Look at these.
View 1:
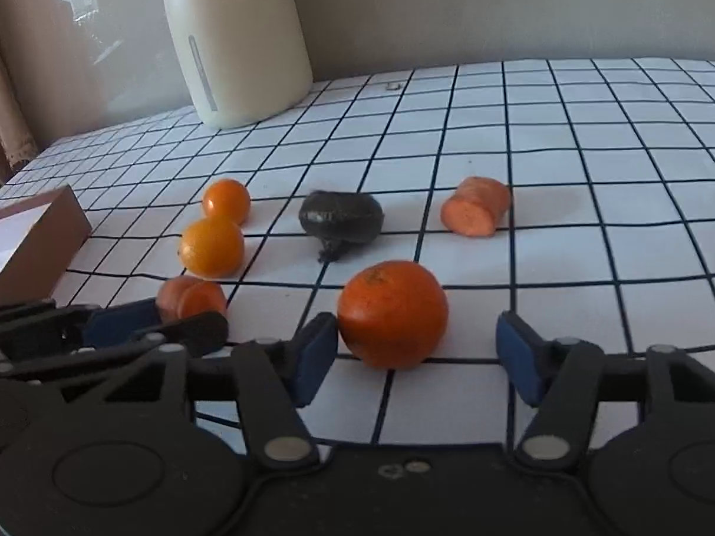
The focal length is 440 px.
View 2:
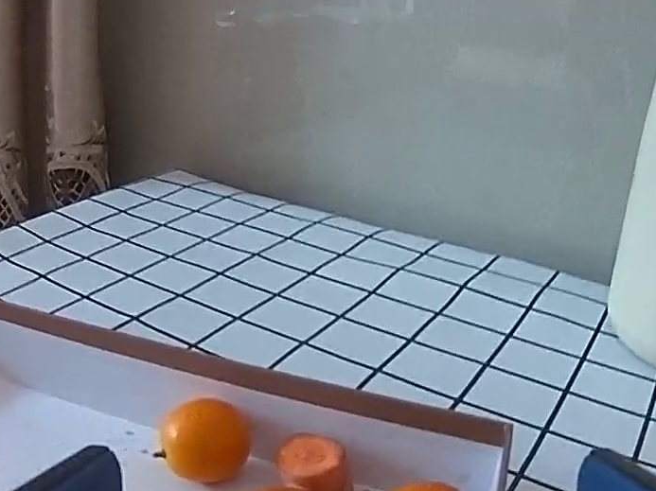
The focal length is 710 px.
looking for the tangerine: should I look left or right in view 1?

left

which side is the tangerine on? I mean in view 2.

left

